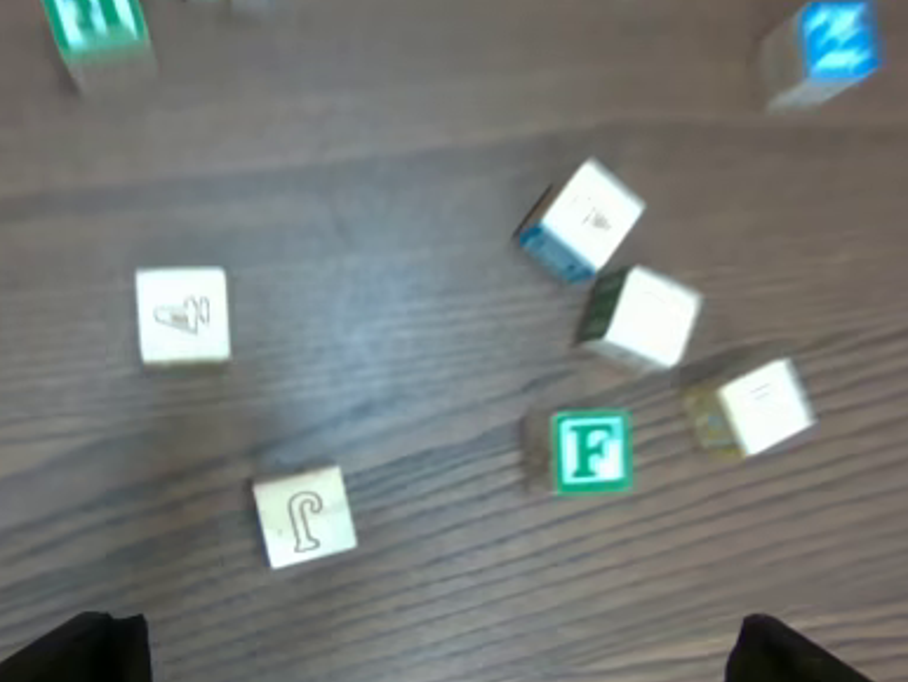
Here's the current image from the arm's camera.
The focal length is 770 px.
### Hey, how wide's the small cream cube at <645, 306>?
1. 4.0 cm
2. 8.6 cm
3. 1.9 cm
1. 4.0 cm

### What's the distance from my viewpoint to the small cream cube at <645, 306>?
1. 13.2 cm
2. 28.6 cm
2. 28.6 cm

